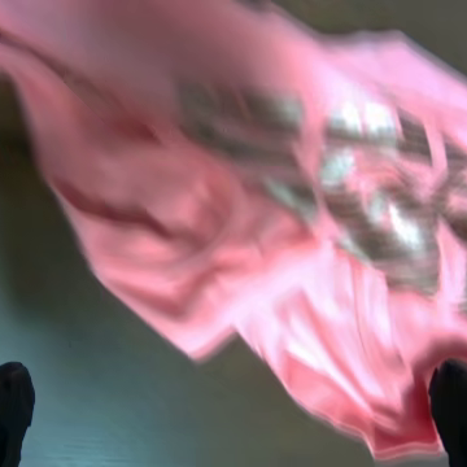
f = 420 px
**how much further does the gripper need to advance to be level with the pink cloth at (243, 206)
[cm] No need to be exact. Use a full sentence.**
Ignoring sideways offset, the pink cloth is ahead of the fingertips along the tool axis by 13 centimetres.

